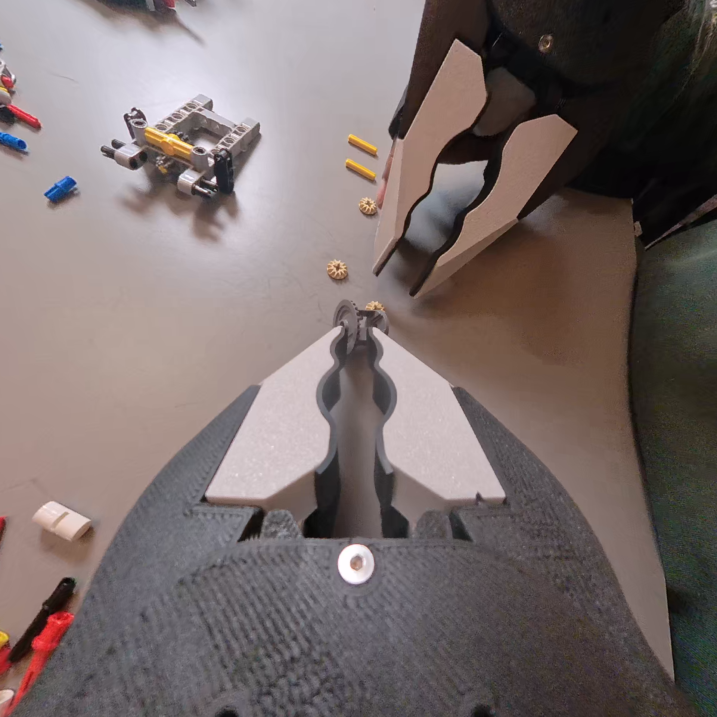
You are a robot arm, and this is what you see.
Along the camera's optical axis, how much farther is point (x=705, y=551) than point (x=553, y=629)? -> by 11.4 cm
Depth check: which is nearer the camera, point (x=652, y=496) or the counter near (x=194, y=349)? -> The counter near (x=194, y=349) is nearer the lens.
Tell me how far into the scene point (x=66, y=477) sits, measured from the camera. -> Looks like 12.2 cm.
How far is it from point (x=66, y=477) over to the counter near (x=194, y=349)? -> ~7.0 cm
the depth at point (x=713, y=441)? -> It's roughly 16.8 cm from the lens.
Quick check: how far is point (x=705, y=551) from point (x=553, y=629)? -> Close to 20.1 cm.
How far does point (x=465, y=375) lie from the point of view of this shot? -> The camera is 18.6 cm from point (x=465, y=375).
